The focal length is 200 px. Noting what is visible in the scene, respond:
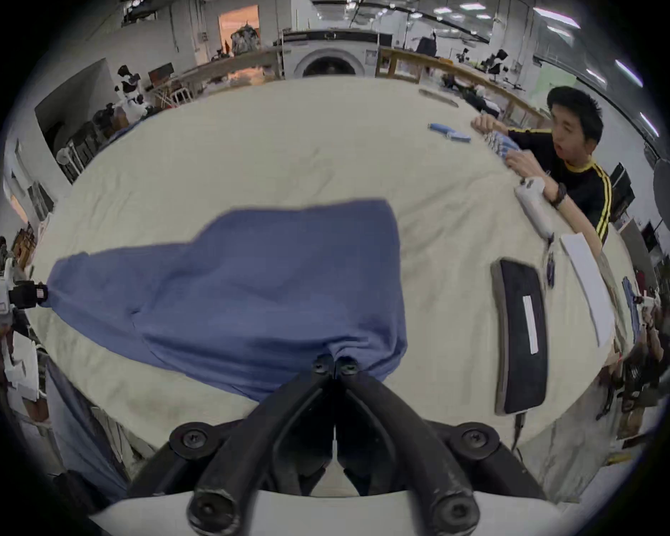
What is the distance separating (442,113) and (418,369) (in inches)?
25.66

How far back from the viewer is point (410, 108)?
40.2 centimetres

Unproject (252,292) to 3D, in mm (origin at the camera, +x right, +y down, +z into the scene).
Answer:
(-59, 18, 137)

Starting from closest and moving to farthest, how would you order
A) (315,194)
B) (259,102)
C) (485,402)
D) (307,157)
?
(485,402) → (315,194) → (307,157) → (259,102)

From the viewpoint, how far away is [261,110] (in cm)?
38.0

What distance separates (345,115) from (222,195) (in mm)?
305

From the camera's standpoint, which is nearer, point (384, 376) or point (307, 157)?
point (384, 376)

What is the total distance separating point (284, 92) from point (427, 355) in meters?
0.73

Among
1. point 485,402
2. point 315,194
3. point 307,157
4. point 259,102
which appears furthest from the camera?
point 259,102

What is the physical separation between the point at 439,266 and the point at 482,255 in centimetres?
6.5

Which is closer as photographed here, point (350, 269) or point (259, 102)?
point (350, 269)

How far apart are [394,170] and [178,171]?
367 mm

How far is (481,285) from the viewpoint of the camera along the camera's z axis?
0.557ft

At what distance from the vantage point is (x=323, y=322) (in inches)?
4.95

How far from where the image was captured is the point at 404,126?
334 millimetres

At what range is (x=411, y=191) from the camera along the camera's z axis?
23.2 centimetres

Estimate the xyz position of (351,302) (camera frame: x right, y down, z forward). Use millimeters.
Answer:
(11, 23, 132)

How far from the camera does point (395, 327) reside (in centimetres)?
12.7

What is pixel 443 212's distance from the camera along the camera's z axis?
0.709 feet

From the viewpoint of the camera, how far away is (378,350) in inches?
4.74

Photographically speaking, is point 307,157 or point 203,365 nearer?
point 203,365

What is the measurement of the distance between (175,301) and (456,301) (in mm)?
243

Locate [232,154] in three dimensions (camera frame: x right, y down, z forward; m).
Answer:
(-0.171, -0.190, 0.278)
